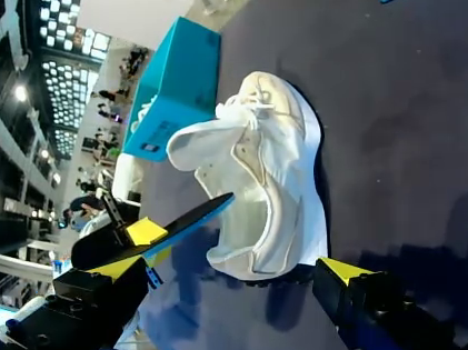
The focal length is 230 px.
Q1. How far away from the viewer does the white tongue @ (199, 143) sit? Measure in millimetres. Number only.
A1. 221

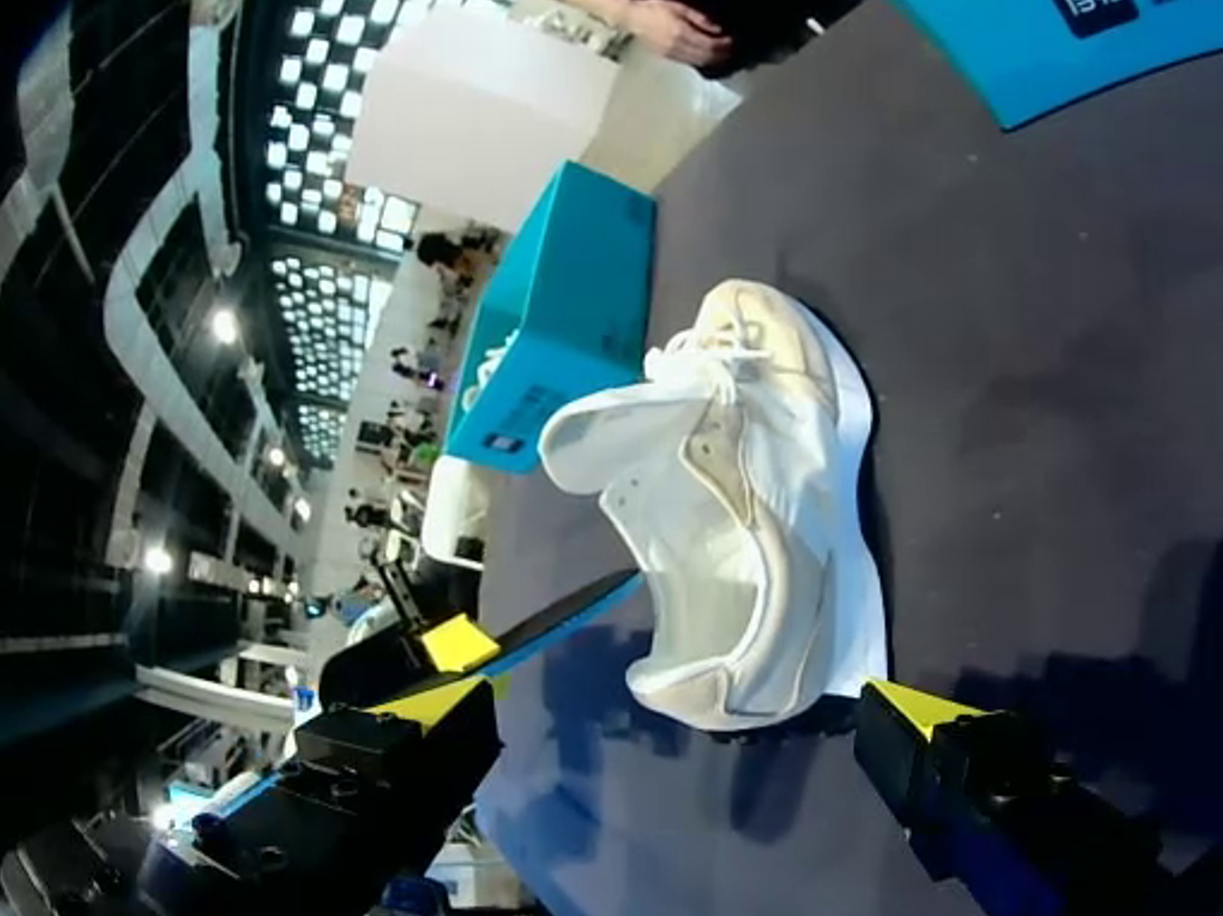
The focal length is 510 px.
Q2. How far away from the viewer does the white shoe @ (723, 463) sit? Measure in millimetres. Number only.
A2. 217

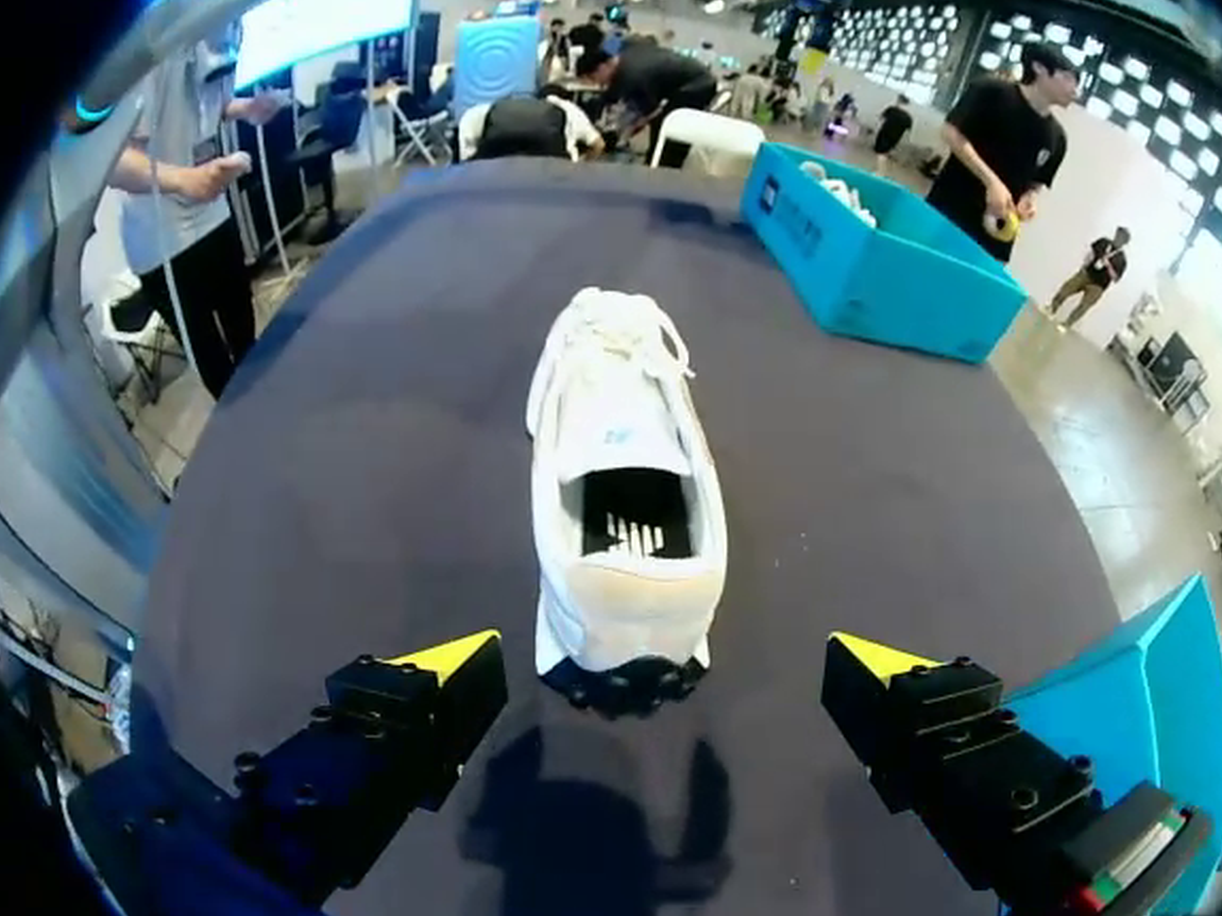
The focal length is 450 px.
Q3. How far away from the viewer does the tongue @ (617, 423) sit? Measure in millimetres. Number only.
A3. 210

